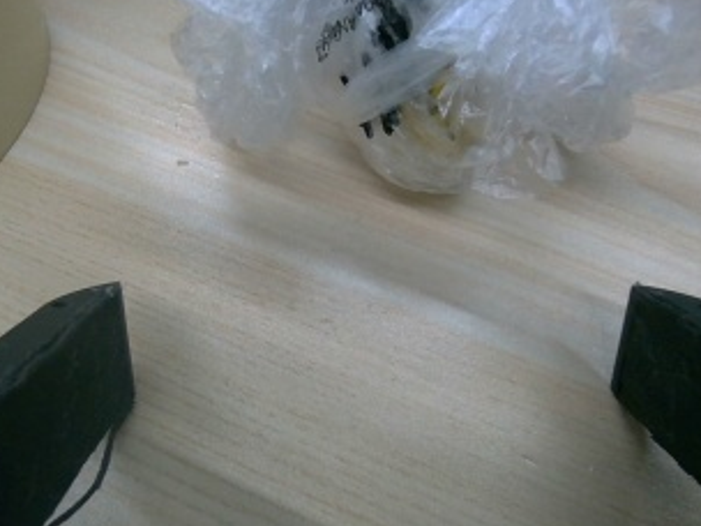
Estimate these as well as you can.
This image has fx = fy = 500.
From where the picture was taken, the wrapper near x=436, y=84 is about 9 centimetres away.
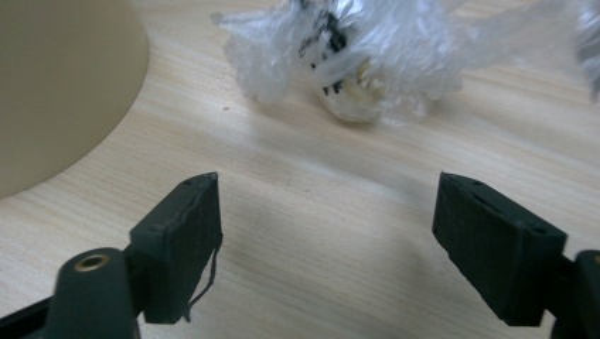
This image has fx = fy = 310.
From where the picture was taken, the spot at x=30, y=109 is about 11 centimetres away.
